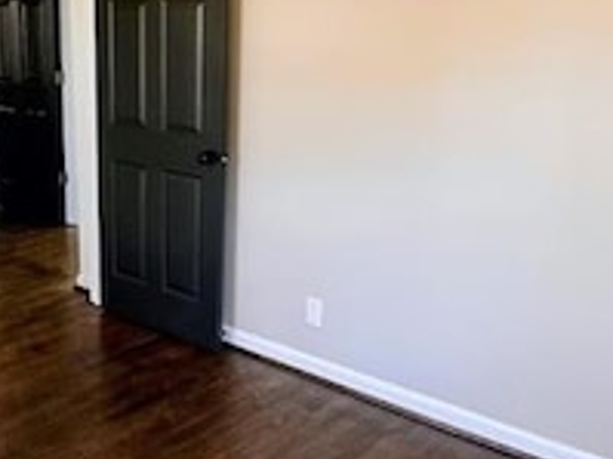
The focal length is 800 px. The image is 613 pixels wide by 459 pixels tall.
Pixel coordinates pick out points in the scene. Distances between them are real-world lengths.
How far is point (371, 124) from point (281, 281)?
82 centimetres

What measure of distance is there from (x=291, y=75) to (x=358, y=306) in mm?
959

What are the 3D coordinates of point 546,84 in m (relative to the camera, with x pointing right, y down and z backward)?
(0.72, -0.46, -2.70)

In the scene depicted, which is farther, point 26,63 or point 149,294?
point 26,63

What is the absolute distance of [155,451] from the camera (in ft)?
9.21

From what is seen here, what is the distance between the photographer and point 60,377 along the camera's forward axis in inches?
129

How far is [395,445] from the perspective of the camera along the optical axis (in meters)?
3.01

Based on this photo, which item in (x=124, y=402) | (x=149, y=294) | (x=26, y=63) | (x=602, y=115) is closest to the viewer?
(x=602, y=115)

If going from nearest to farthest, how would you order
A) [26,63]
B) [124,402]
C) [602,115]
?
[602,115]
[124,402]
[26,63]

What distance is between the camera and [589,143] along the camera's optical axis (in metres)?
2.66

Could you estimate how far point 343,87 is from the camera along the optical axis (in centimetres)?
312

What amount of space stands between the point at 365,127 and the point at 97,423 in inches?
58.9

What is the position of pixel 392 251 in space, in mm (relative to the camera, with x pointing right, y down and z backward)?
(291, 75, -3151)

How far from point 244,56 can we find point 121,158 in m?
0.82

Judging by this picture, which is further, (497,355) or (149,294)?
(149,294)

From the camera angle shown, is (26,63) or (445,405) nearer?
(445,405)

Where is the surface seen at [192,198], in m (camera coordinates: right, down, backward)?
(-0.53, -0.14, -3.55)

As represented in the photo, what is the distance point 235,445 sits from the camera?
2908mm

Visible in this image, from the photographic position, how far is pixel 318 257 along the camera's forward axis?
11.0 feet

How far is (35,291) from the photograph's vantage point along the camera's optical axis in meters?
4.24

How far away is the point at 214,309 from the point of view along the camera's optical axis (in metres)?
3.60

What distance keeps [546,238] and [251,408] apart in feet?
4.10

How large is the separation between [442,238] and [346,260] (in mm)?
428
